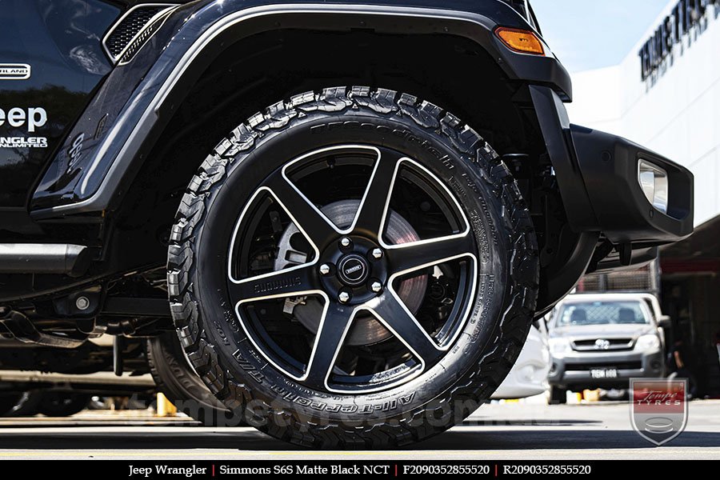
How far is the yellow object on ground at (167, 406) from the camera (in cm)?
1254.7
